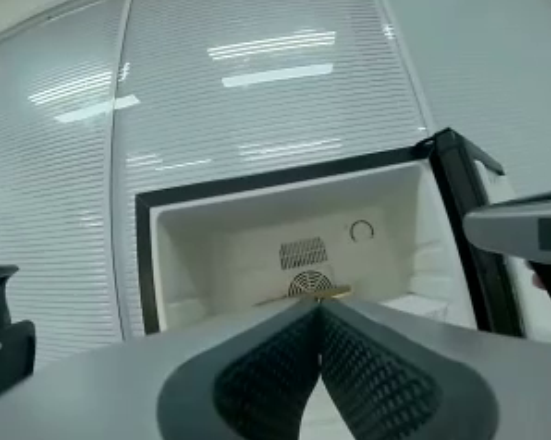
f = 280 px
Tell me the distance from the viewpoint to the container at x=293, y=287. Measure in centimetres. Format: JSON
Answer: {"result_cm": 52.9}
I need to know: is the point at x=183, y=237 over 80 cm from the camera? Format: JSON
Answer: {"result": false}
What's the camera depth reading for the point at x=540, y=156? Measure in centimetres. Format: JSON
Answer: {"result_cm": 73.1}
Could you estimate how far the point at x=374, y=135 is from the camera? Measure in centimetres. Format: JSON
Answer: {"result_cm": 80.1}
In terms of distance to the camera, which is greater: the point at x=239, y=163 or the point at x=409, y=294? Format: JSON
Answer: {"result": "point at x=239, y=163"}
